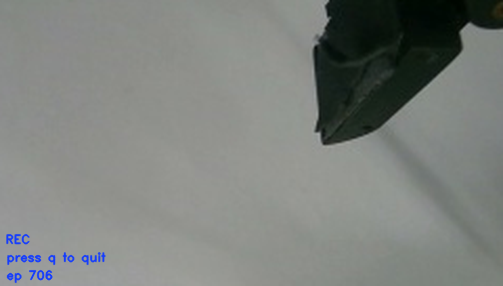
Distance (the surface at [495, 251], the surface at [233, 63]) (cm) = 24.2
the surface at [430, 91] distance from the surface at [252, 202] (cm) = 11.8
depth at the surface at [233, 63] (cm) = 23.1
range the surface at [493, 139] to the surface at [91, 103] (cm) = 23.5
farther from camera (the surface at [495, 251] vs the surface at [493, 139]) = surface at [495, 251]
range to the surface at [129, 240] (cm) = 27.5
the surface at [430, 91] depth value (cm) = 26.6
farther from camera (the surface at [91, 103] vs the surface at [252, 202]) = surface at [252, 202]
